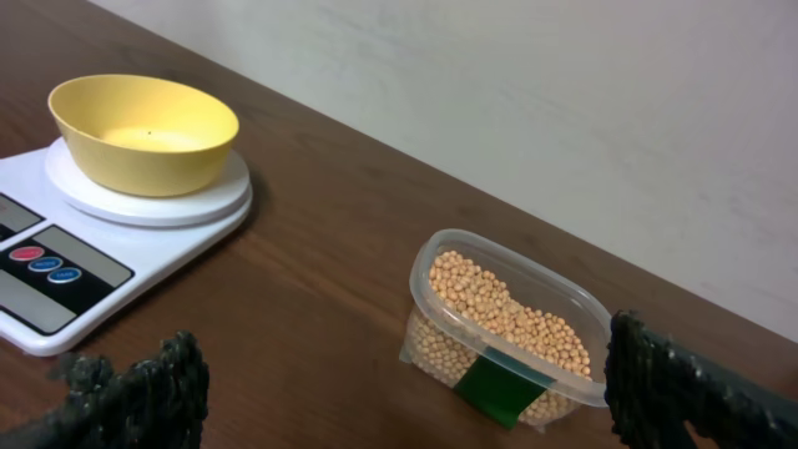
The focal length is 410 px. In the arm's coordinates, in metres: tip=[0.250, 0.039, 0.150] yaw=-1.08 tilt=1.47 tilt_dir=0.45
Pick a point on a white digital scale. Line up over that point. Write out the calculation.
White digital scale: at (95, 242)
Spot straight below the gripper: below the image
Gap right in the image ≈ -0.160 m
Gap up in the image ≈ 0.152 m
Image right, in the arm's axes = (cos(yaw), sin(yaw)) = (cos(-1.08), sin(-1.08)) = (0.471, -0.882)
Image up, in the arm's axes = (-sin(yaw), cos(yaw)) = (0.882, 0.471)
Move = gap right × image right + gap up × image up = -0.160 × (0.471, -0.882) + 0.152 × (0.882, 0.471) = (0.059, 0.213) m
Goal = tip + move = (0.250, 0.039) + (0.059, 0.213) = (0.309, 0.252) m
Distance to move = √(0.059² + 0.213²) = 0.221 m
Lined up before moving (within 0.02 m)? 0.221 ≥ 0.02, so no
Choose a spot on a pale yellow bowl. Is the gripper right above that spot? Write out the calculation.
Pale yellow bowl: at (147, 130)
Spot straight below the gripper: below the image
Gap right in the image ≈ -0.186 m
Gap up in the image ≈ 0.265 m
Image right, in the arm's axes = (cos(yaw), sin(yaw)) = (cos(-1.08), sin(-1.08)) = (0.471, -0.882)
Image up, in the arm's axes = (-sin(yaw), cos(yaw)) = (0.882, 0.471)
Move = gap right × image right + gap up × image up = -0.186 × (0.471, -0.882) + 0.265 × (0.882, 0.471) = (0.146, 0.289) m
Goal = tip + move = (0.250, 0.039) + (0.146, 0.289) = (0.396, 0.328) m
Distance to move = √(0.146² + 0.289²) = 0.324 m
Lined up (within 0.02 m)? 0.324 ≥ 0.02, so no
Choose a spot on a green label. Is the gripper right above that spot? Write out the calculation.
Green label: at (491, 387)
Spot straight below the gripper: below the image
Gap right in the image ≈ 0.113 m
Gap up in the image ≈ 0.110 m
Image right, in the arm's axes = (cos(yaw), sin(yaw)) = (cos(-1.08), sin(-1.08)) = (0.471, -0.882)
Image up, in the arm's axes = (-sin(yaw), cos(yaw)) = (0.882, 0.471)
Move = gap right × image right + gap up × image up = 0.113 × (0.471, -0.882) + 0.110 × (0.882, 0.471) = (0.150, -0.048) m
Goal = tip + move = (0.250, 0.039) + (0.150, -0.048) = (0.400, -0.009) m
Distance to move = √(0.150² + (-0.048)²) = 0.157 m
Lined up (within 0.02 m)? 0.157 ≥ 0.02, so no
